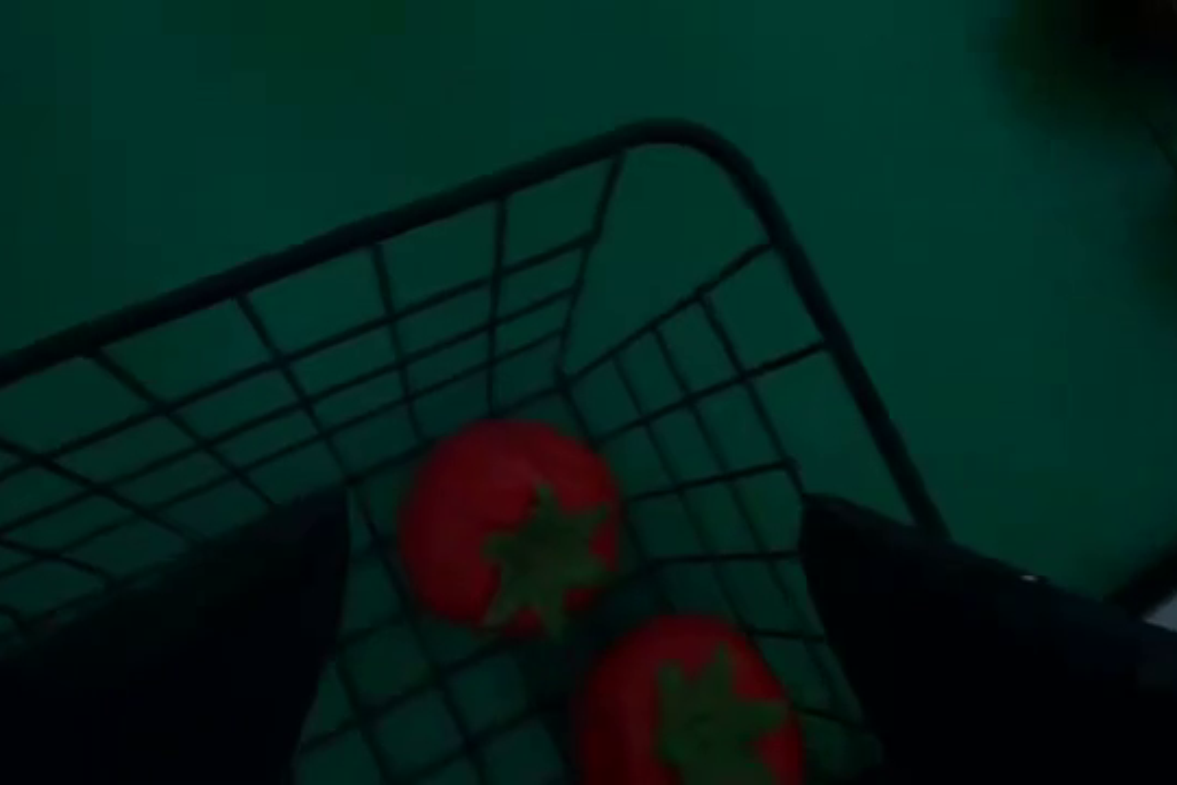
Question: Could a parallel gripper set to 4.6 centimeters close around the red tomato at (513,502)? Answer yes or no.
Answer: no

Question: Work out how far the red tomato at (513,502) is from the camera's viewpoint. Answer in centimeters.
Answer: around 19.8 centimeters

